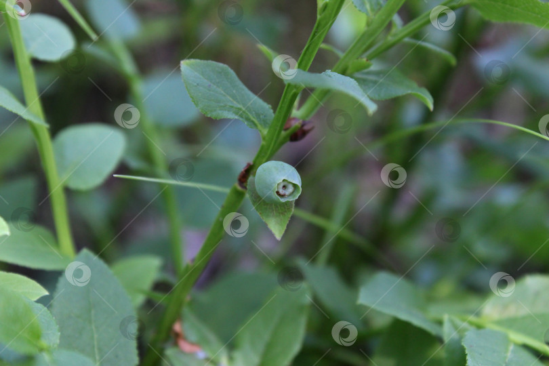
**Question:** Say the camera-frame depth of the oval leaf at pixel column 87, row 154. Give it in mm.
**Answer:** Close to 142mm.

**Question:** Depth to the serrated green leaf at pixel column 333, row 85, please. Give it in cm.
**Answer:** Approximately 8.8cm.

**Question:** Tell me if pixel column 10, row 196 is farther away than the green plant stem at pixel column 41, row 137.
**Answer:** Yes.

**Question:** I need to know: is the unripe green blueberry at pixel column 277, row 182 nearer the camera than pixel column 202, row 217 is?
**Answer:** Yes.

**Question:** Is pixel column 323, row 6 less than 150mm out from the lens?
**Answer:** Yes.

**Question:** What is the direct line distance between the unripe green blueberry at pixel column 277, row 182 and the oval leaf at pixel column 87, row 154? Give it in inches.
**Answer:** Close to 2.3in.

